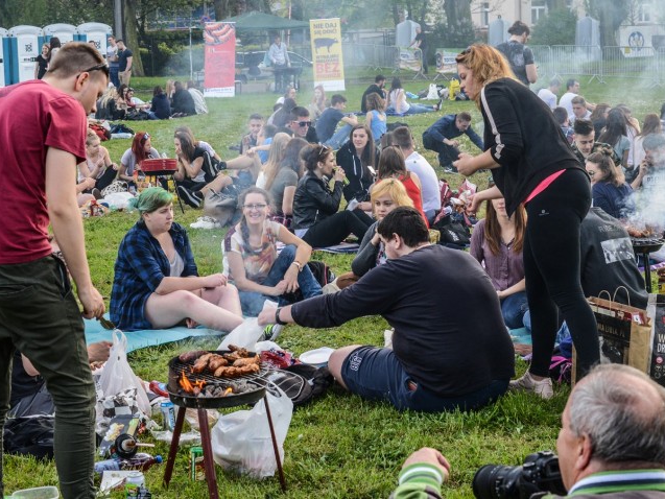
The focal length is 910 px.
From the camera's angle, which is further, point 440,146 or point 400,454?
point 440,146

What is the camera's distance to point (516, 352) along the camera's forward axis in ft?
20.8

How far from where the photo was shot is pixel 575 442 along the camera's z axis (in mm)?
2299

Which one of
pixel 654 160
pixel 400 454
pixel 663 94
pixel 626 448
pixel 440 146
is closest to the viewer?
pixel 626 448

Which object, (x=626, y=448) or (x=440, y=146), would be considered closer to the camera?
(x=626, y=448)

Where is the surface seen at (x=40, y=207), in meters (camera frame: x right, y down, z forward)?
(-1.14, -0.16, 3.50)

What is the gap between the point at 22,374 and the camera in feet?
17.2

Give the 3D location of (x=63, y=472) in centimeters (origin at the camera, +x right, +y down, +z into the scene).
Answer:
(-105, 87, 352)

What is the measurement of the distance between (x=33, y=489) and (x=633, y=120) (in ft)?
36.3

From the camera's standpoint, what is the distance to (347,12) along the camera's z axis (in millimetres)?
39265

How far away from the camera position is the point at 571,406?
2.35 metres

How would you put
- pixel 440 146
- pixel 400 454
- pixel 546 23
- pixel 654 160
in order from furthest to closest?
pixel 546 23 → pixel 440 146 → pixel 654 160 → pixel 400 454

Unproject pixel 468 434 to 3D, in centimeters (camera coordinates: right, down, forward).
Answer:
(73, 99, 486)

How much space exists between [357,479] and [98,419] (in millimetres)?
1539

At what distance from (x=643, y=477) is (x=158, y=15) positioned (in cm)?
4335

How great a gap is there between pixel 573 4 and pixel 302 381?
37.1 metres

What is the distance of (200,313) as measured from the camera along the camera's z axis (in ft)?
23.4

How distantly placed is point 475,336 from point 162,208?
2935 millimetres

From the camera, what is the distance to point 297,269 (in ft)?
25.9

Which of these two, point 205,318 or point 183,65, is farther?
point 183,65

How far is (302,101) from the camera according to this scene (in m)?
23.8

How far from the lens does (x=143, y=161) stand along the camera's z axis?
39.8 ft

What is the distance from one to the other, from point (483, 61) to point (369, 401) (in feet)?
6.87
